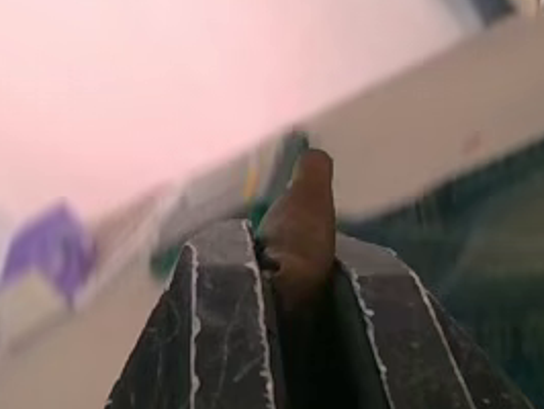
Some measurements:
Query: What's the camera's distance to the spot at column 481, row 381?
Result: about 2.8 inches
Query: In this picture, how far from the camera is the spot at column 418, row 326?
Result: about 2.9 inches
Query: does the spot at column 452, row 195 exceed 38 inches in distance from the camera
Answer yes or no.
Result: no
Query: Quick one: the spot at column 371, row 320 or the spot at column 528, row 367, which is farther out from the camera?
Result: the spot at column 528, row 367
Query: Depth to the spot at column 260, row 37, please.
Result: about 37.2 inches
